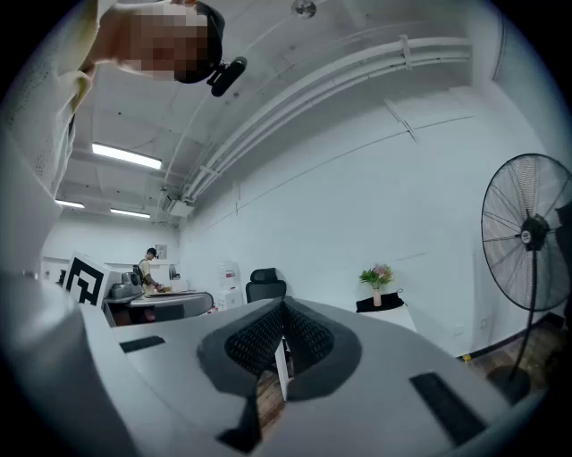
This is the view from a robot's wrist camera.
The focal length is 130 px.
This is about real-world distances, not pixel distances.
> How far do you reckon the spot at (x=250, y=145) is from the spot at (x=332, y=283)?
184.8 centimetres
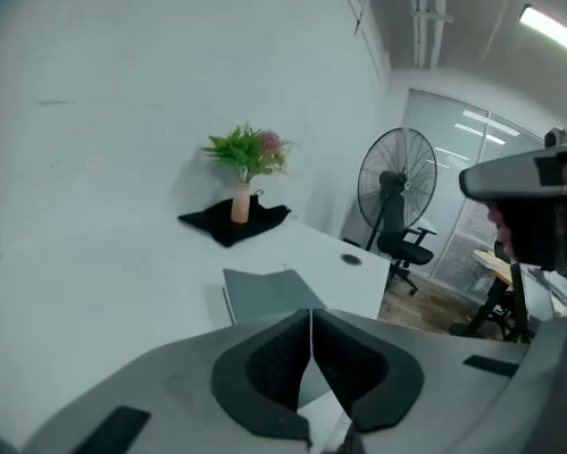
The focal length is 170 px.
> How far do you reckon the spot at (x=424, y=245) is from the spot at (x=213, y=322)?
239.5 centimetres
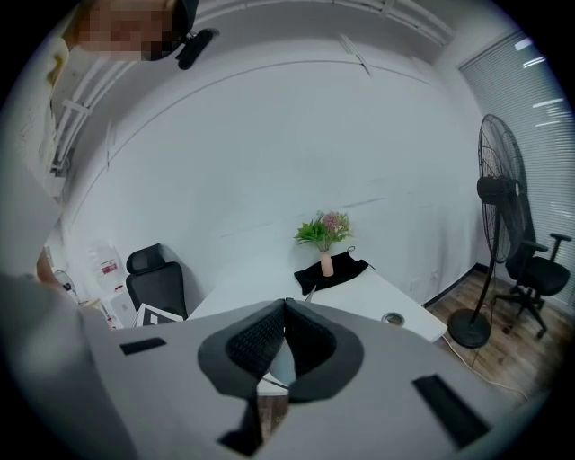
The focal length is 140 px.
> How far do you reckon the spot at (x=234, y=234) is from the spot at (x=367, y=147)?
90.9 centimetres
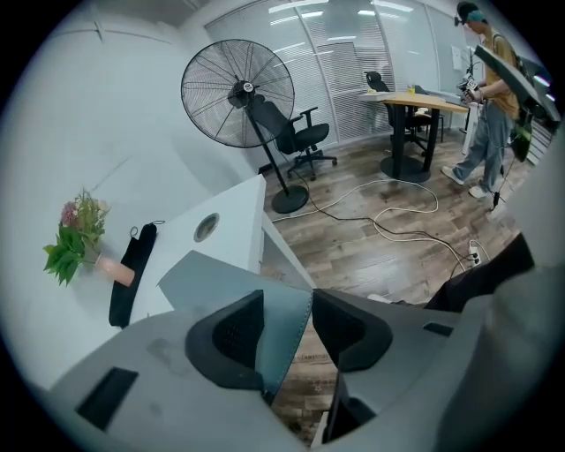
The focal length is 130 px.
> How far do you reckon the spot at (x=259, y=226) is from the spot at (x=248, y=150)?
193.1 centimetres
